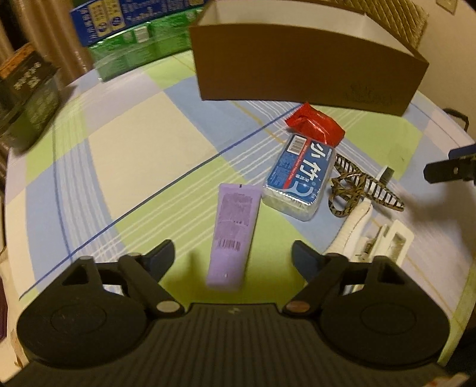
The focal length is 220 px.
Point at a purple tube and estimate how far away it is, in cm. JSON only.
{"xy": [233, 231], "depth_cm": 18.9}
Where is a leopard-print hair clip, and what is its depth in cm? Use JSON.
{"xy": [363, 186], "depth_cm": 20.3}
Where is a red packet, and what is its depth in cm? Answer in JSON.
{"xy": [315, 125], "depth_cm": 24.6}
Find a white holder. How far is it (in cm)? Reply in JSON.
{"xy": [390, 241], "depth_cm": 16.8}
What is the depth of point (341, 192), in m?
0.209
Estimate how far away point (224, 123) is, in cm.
28.1
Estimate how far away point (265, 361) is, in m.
0.042
